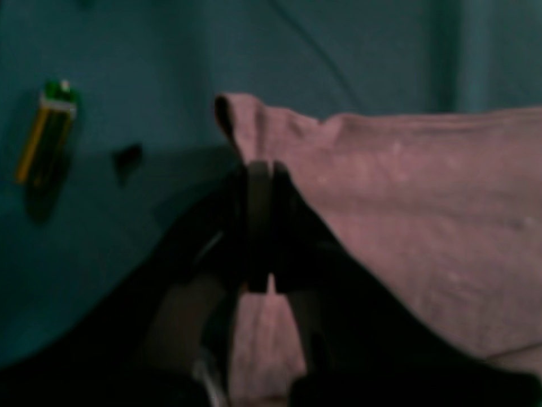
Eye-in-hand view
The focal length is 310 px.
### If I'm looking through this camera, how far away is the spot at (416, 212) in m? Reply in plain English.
From where the picture was taken, the spot at (416, 212) is about 0.167 m away.

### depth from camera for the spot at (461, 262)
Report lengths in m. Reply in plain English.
The picture puts the spot at (461, 262) at a depth of 0.176 m.

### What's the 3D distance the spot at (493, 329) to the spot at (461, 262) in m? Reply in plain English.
The distance from the spot at (493, 329) to the spot at (461, 262) is 0.048 m.

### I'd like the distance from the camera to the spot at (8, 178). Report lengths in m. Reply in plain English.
The distance between the lens and the spot at (8, 178) is 0.149 m.

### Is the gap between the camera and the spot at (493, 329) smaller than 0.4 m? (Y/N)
Y.

